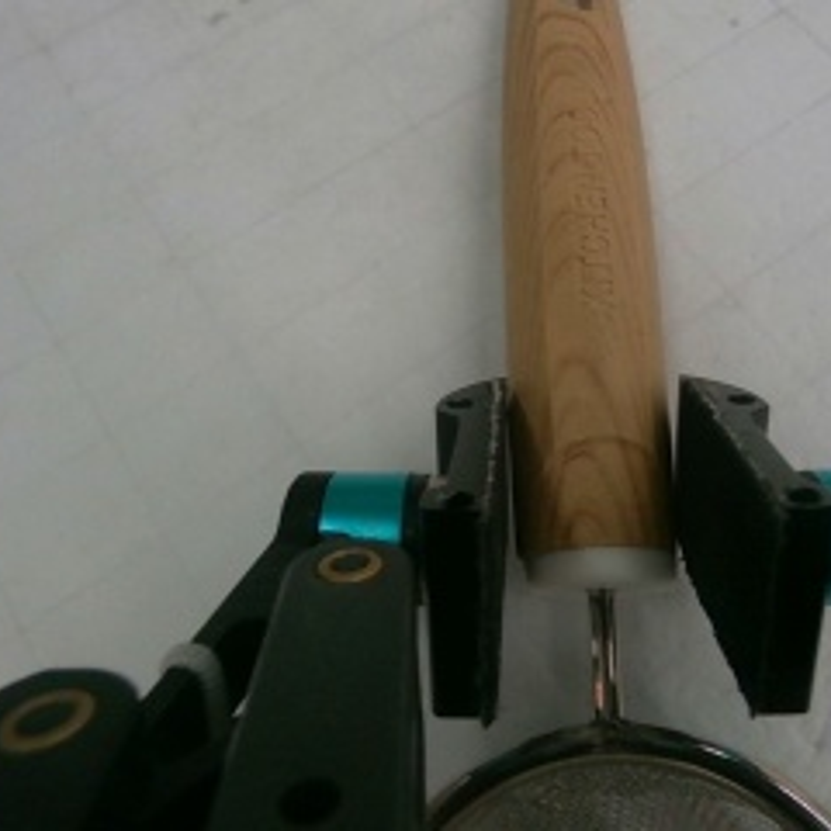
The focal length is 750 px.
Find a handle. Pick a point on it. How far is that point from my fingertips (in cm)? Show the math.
Where the fingertips would meet: pixel (573, 472), depth ~ 11.2 cm
Handle: pixel (586, 261), depth ~ 9.2 cm
Forward = object depth - fingertip depth = 9.2 - 11.2 = -2.0 cm
Right of the fingertips ~ 0.0 cm
Down from the fingertips ~ -2.7 cm
Total distance = sqrt(forward**2 + right**2 + down**2) = sqrt((-2.0)**2 + 0.0**2 + (-2.7)**2) = 3.4 cm
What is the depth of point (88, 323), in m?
0.12
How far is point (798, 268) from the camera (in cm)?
12.4
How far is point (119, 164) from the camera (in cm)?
13.4
